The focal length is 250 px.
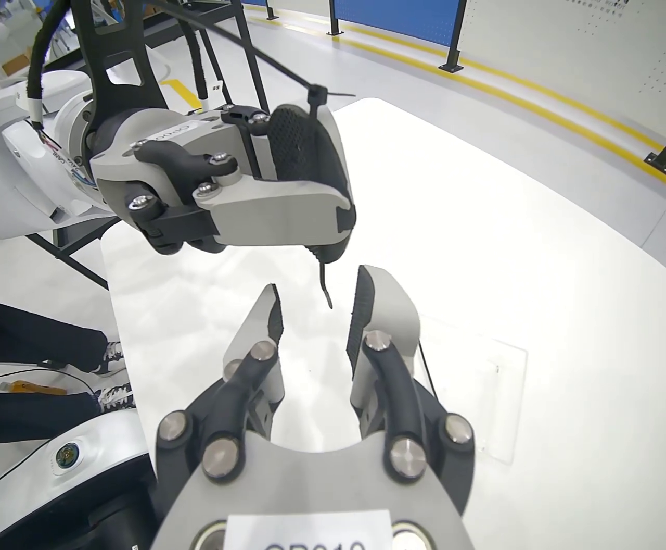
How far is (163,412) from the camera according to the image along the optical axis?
25.5 centimetres

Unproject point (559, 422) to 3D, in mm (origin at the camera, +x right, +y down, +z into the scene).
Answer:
(220, 131, 207)

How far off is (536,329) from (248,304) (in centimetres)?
31.9

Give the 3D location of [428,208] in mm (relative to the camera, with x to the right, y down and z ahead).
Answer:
(157, -92, 345)

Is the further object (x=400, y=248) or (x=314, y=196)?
(x=400, y=248)

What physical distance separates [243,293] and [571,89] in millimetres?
2052

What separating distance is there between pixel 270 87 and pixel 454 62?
1.36 meters

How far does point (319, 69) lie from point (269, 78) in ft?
1.38

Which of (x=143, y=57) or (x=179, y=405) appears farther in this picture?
(x=179, y=405)

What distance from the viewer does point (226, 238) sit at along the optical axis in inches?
3.86

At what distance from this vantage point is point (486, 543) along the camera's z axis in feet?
0.57

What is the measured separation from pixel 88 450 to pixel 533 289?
0.75 metres

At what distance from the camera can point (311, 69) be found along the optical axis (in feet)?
6.65

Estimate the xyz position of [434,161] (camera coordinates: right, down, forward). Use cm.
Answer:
(19.0, -18.2, 39.2)

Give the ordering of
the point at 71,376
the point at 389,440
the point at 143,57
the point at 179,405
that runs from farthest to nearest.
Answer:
the point at 71,376 → the point at 179,405 → the point at 143,57 → the point at 389,440

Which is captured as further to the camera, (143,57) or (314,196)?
(143,57)

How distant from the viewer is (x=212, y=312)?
306 millimetres

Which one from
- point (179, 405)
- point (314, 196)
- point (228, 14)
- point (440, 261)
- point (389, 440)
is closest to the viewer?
point (389, 440)

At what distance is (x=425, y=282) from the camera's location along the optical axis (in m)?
0.29

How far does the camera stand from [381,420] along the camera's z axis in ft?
0.23

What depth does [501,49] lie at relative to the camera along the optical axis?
134.2 centimetres

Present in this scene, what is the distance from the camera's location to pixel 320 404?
24.2 cm

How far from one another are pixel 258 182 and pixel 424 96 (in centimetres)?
210.4
